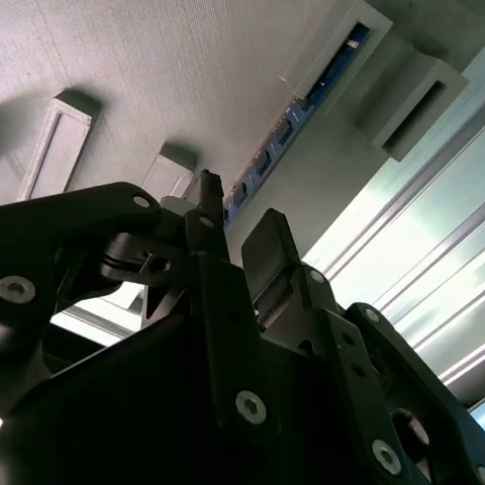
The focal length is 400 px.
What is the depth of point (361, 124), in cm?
16.5
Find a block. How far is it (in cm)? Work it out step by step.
Location: (73, 111)
Opposite edges: (38, 141), (79, 159)
Size in pixels = sqrt((79 - 38)**2 + (159 - 141)**2) = 45 px
Real size ~ 1.8 cm
Depth = focal length * real size / size in pixels = 400 * 1.8 / 45 = 16.0 cm
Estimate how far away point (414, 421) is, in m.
0.093
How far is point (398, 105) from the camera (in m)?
0.145
